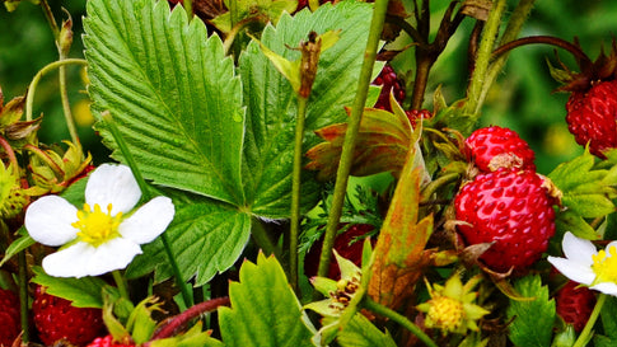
[INFO] Euclidean distance the spot at (169, 111) to the white strawberry flower at (97, 224): 0.8 in.
[INFO] the white strawberry flower at (97, 224) depth from viewpoint: 8.4 in.
[INFO] the spot at (578, 197) depth estimate: 8.4 in.
[INFO] measured depth of the spot at (433, 258): 8.2 in.
[INFO] the spot at (433, 258)–the spot at (610, 176) distance: 0.9 in.
